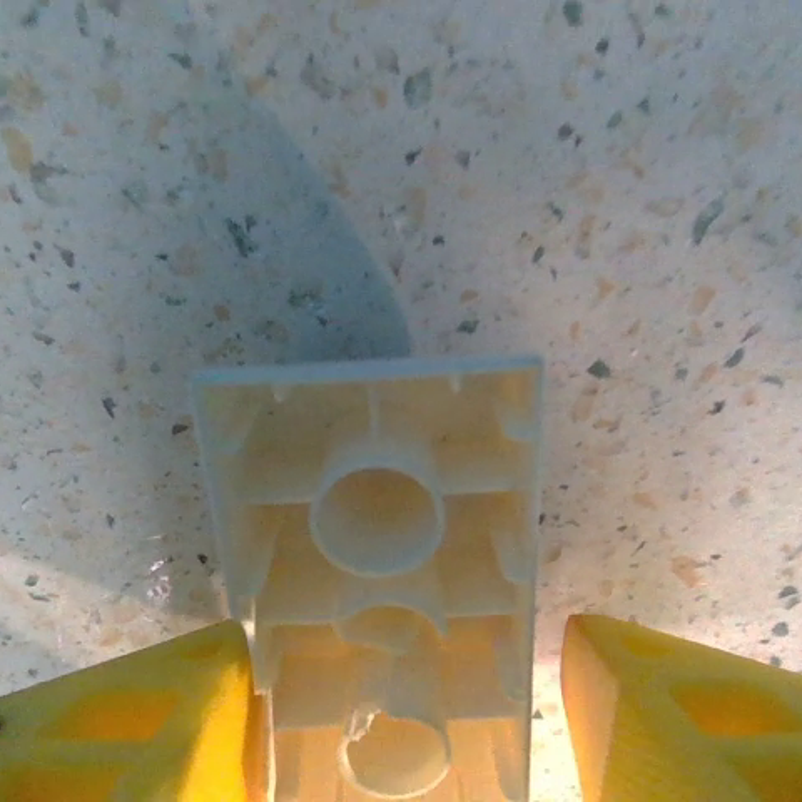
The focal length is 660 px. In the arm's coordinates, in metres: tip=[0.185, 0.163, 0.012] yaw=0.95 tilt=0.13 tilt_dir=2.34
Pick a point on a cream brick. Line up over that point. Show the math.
Cream brick: at (375, 500)
Where the gripper would land: (419, 650)
Gap right in the image ≈ -0.005 m
Gap up in the image ≈ 0.028 m
Image right, in the arm's axes = (cos(yaw), sin(yaw)) = (cos(0.95), sin(0.95)) = (0.582, 0.813)
Image up, in the arm's axes = (-sin(yaw), cos(yaw)) = (-0.813, 0.582)
Move = gap right * image right + gap up * image up = -0.005 * (0.582, 0.813) + 0.028 * (-0.813, 0.582) = (-0.026, 0.012) m
Target = tip + move = (0.185, 0.163) + (-0.026, 0.012) = (0.159, 0.175) m
Length of the move = sqrt((-0.026)^2 + 0.012^2) = 0.029 m
Lined up already (within 0.02 m)? 0.029 >= 0.02, so no
